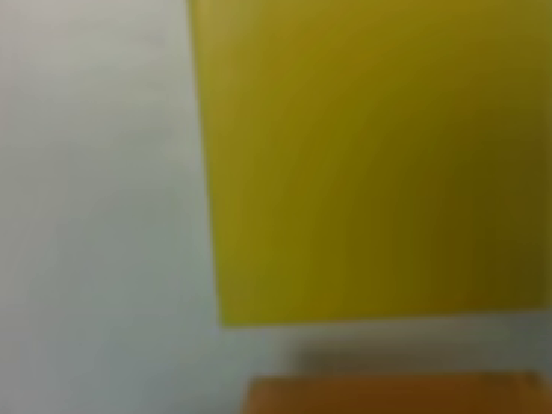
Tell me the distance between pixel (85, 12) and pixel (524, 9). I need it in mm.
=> About 66 mm.
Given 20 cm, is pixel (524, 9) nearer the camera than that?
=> yes
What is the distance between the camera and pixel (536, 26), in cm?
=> About 9.7 cm from the camera.
